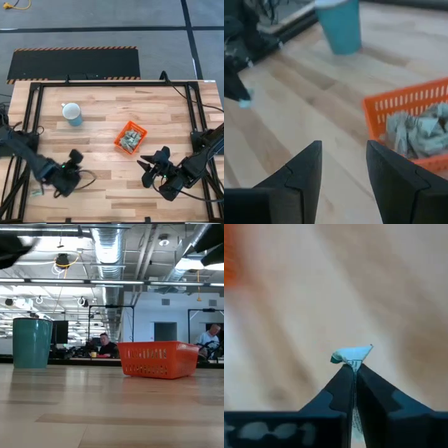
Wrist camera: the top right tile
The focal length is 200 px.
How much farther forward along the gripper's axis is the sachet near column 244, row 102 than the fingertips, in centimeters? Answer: 24.1 cm
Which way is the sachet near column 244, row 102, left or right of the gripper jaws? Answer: Left
